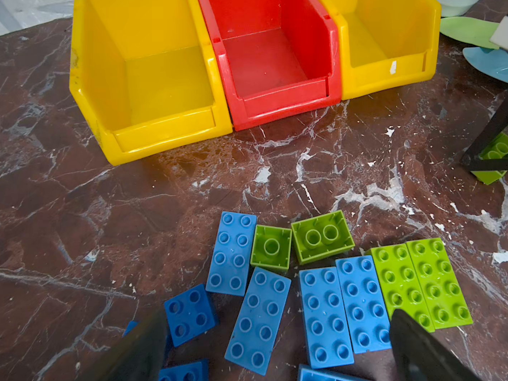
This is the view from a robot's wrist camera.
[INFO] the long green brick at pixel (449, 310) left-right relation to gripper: Right.
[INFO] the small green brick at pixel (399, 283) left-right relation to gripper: Right.
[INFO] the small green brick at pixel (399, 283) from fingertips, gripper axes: Right by 10.1 cm, down by 6.7 cm, forward by 8.1 cm.
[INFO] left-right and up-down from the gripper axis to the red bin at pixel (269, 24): Left by 0.6 cm, up by 12.7 cm.
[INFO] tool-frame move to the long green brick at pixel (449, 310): Right by 13.7 cm, down by 7.8 cm, forward by 6.6 cm.
